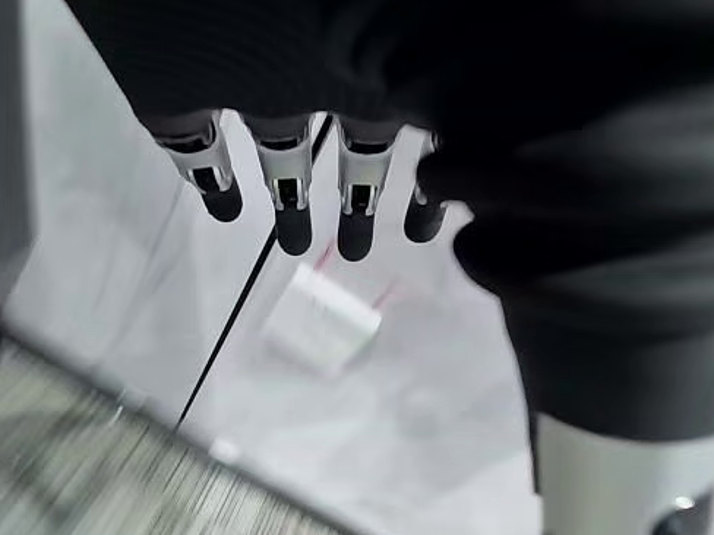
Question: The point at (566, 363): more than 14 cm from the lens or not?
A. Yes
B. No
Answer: B

